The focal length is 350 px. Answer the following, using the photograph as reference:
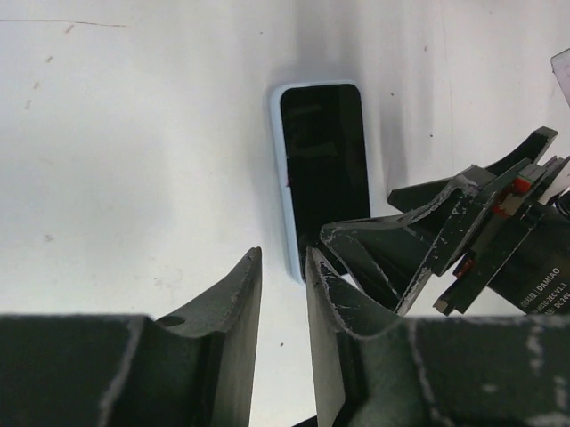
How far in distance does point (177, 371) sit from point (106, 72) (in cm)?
20.0

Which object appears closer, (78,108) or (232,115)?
(78,108)

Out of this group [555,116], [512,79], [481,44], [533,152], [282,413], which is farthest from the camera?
[555,116]

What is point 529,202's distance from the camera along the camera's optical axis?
6.24 inches

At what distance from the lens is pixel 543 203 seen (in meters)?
0.163

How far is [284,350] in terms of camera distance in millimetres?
275

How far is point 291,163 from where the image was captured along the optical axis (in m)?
0.243

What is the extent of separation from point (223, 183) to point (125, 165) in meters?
0.062

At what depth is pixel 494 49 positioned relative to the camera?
336mm

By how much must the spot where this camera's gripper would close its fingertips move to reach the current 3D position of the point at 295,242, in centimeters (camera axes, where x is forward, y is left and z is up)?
(10.8, -0.9, -0.2)

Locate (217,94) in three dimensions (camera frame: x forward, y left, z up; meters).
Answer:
(0.223, 0.044, 0.080)

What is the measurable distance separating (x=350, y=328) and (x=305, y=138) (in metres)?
0.193

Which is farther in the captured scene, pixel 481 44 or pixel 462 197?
pixel 481 44

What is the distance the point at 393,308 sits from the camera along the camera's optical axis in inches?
7.82

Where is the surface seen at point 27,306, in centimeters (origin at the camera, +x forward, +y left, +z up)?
(19.3, 14.6, -5.1)

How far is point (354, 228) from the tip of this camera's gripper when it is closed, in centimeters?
8.1

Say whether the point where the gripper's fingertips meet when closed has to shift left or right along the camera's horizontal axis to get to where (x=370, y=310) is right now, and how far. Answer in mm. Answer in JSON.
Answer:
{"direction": "right", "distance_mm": 22}

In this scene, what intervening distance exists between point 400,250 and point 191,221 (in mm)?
132

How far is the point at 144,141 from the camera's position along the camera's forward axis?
20.8cm

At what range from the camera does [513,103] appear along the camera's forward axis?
14.25 inches

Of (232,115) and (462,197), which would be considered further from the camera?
(232,115)

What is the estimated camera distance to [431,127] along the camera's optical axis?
0.312 m

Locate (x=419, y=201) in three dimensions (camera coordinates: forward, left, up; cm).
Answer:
(27.7, -10.9, 1.2)

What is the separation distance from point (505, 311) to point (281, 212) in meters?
0.338

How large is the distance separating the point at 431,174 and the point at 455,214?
18.4 centimetres

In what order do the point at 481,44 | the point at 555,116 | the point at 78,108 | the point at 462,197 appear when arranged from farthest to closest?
the point at 555,116 > the point at 481,44 > the point at 78,108 > the point at 462,197

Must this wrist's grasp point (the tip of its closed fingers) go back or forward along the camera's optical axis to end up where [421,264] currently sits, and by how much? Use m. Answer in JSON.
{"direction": "forward", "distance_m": 0.024}
